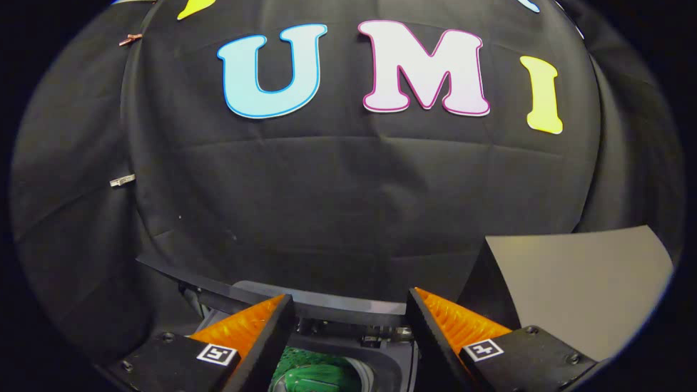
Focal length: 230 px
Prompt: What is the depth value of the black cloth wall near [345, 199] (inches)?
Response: 22.7

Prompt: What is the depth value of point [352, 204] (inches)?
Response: 22.7

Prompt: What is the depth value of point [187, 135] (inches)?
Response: 21.5

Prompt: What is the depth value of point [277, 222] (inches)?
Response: 24.2

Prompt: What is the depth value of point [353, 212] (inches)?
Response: 23.0

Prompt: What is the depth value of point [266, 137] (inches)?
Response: 21.1

